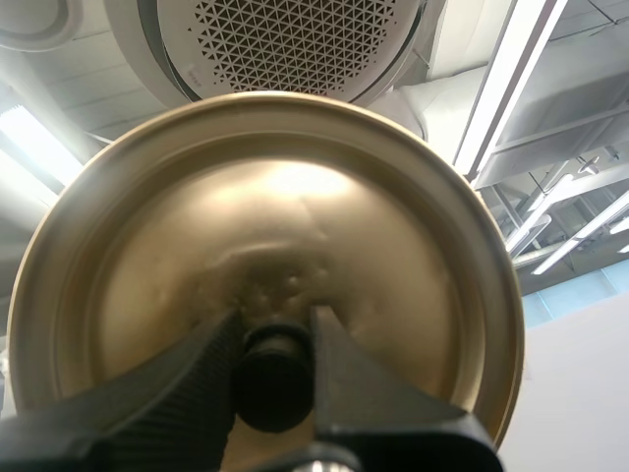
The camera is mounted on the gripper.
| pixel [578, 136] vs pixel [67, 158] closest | Pixel [67, 158]. |
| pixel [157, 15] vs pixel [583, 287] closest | Pixel [157, 15]. |
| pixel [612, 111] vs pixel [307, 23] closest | Pixel [307, 23]. |
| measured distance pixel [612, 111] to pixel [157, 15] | 9.3 ft. |
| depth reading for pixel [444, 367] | 0.5 ft. |
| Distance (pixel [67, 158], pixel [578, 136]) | 9.9 ft. |
